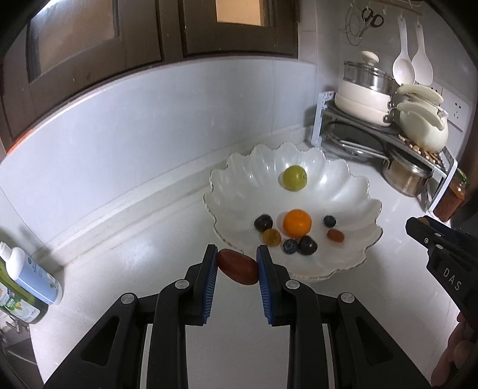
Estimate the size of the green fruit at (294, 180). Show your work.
True size ≈ 4.8 cm
Edges: (294, 165), (294, 191)
Size in pixels = 191 − 165 = 26 px
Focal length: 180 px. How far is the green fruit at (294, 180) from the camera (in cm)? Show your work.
Distance from the camera = focal length × true size ÷ size in pixels = 180 × 4.8 ÷ 26 = 33.2 cm
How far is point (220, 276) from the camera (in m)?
0.24
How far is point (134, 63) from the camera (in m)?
0.22
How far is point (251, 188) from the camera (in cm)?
34.3
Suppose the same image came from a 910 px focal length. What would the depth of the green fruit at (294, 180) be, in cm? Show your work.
Distance from the camera = focal length × true size ÷ size in pixels = 910 × 4.8 ÷ 26 = 168.0 cm
